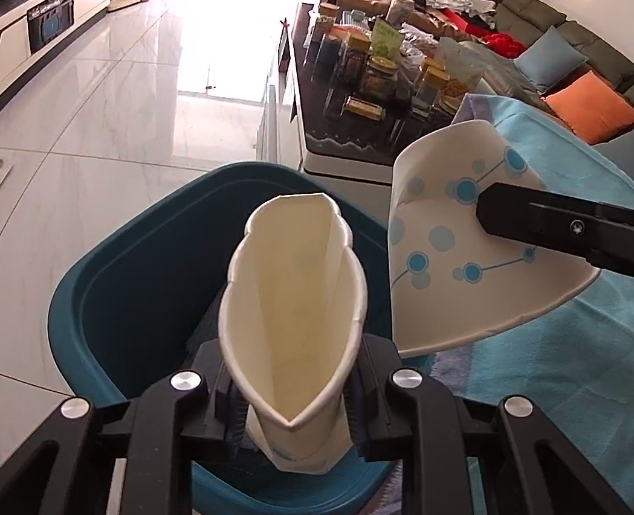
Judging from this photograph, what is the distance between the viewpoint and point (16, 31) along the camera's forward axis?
0.896 meters

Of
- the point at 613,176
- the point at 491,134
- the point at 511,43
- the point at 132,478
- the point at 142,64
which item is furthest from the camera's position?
the point at 511,43

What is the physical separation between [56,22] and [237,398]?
197.5 cm

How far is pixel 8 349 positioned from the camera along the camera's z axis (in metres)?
0.601

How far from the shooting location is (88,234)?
33.30 inches

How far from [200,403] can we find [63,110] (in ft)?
4.943

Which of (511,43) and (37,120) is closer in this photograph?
(37,120)

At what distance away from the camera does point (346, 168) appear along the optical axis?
0.699 metres

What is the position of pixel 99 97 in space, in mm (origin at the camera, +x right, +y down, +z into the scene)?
(-874, -622, 1197)

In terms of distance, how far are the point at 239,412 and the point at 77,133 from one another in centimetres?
135.2

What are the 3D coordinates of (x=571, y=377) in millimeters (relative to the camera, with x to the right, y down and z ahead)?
(117, 59, 135)

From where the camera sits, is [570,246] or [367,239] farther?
[367,239]

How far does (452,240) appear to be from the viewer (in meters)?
0.145

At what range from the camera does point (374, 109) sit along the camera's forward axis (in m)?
0.816

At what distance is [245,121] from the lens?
4.398 ft

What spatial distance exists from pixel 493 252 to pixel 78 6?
2222 millimetres

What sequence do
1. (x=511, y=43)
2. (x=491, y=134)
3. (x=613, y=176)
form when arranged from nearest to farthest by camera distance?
(x=491, y=134), (x=613, y=176), (x=511, y=43)

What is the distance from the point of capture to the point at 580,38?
4.764 ft

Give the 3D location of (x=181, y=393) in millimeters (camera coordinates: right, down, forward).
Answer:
(-30, 31, 76)

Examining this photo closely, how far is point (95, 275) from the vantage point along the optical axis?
0.178 metres

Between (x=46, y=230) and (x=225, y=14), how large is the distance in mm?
2030

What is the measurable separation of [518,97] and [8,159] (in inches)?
80.75

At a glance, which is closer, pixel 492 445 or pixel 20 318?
pixel 492 445
